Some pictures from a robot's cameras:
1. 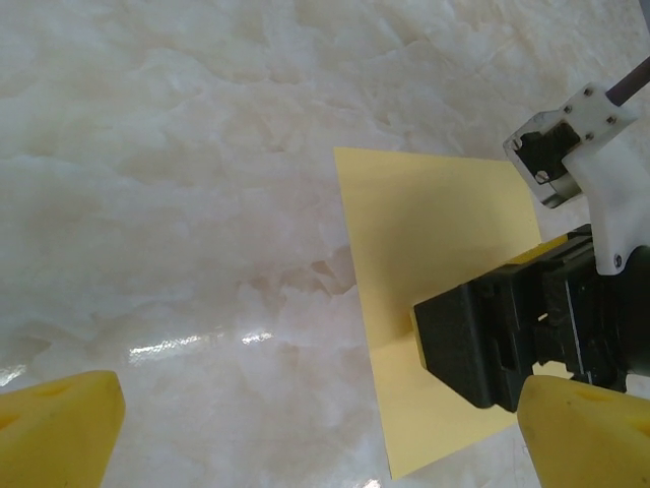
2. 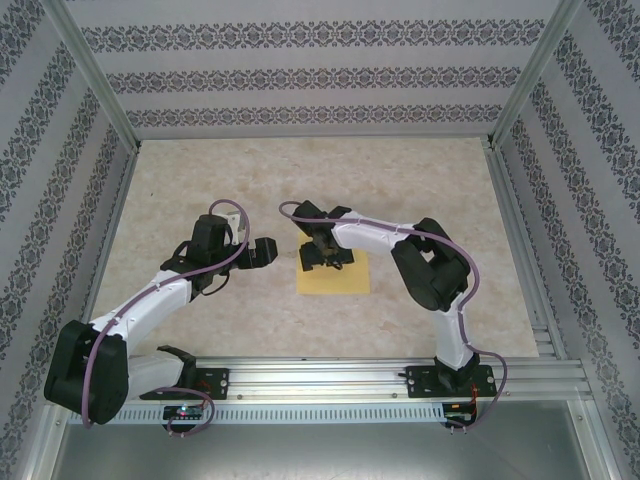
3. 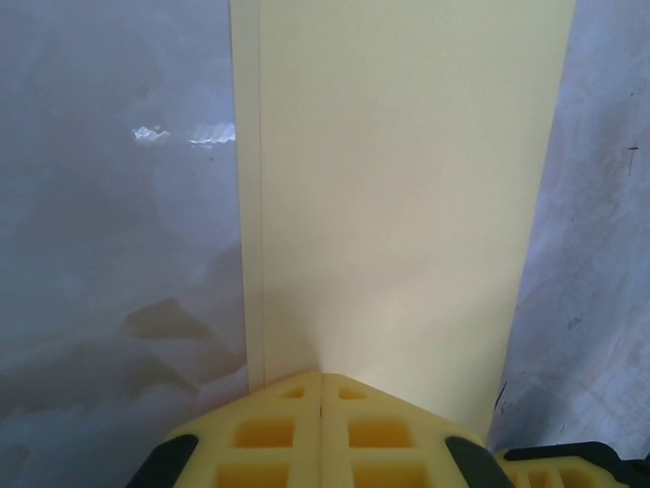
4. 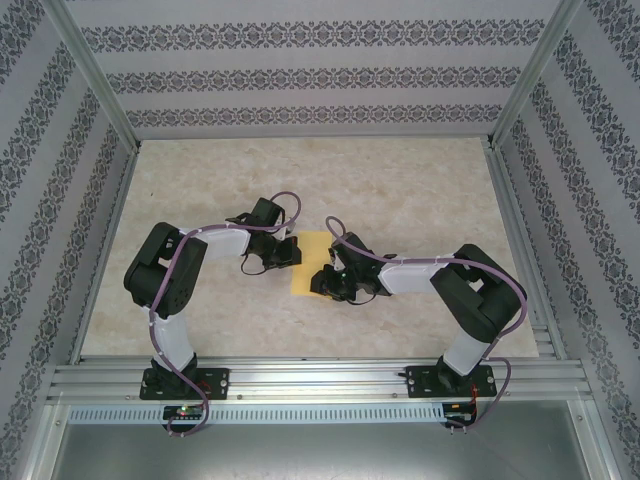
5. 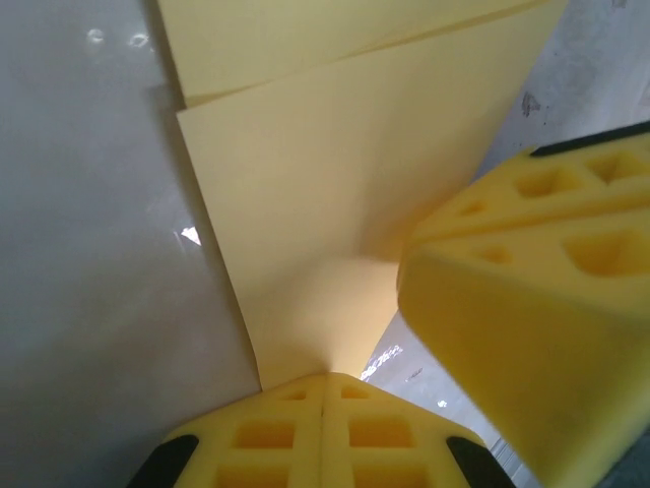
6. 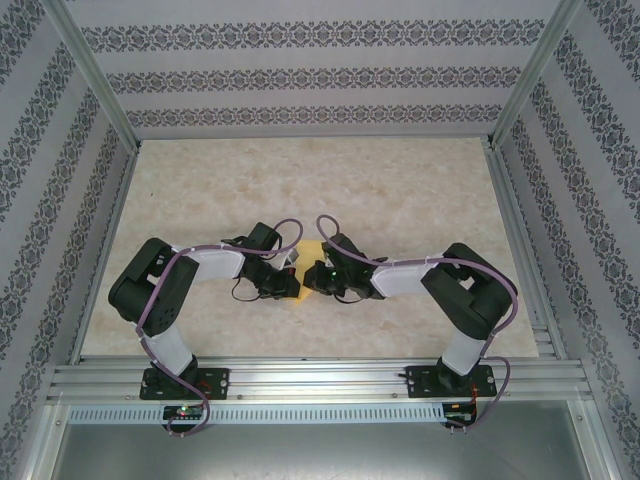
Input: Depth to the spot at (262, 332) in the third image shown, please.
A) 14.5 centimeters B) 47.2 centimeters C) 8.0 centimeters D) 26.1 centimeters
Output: C
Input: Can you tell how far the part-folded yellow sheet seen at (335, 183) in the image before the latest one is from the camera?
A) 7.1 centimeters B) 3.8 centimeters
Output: A
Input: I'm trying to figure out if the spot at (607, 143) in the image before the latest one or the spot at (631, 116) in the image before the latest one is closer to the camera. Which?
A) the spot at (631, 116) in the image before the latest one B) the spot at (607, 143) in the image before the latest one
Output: B
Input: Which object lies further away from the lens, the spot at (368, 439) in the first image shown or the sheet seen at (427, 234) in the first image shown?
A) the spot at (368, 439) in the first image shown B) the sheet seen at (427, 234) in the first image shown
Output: B
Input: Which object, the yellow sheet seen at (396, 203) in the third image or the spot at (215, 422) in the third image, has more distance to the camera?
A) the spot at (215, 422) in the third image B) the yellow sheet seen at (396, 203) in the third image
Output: B
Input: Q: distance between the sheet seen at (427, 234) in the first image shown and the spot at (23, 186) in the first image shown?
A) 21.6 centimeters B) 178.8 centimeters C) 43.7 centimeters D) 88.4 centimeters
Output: A
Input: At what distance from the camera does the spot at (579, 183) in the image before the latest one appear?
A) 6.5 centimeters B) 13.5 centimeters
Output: A
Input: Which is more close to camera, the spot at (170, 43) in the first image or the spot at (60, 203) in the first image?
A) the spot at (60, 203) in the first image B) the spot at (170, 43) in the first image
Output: A
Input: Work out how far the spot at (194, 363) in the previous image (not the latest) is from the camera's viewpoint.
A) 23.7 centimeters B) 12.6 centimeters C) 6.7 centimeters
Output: C
